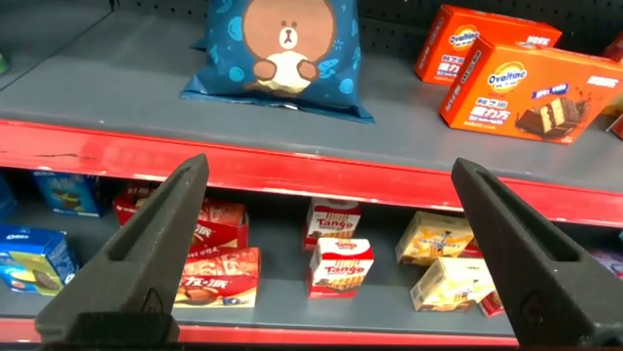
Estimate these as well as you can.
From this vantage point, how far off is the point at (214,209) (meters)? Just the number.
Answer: 0.586
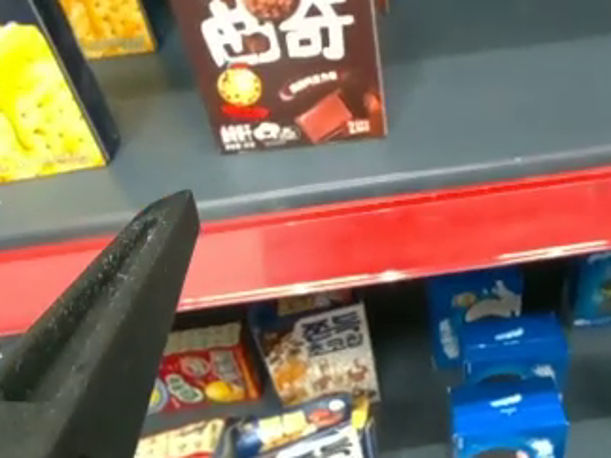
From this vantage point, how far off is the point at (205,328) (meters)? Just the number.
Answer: 0.648
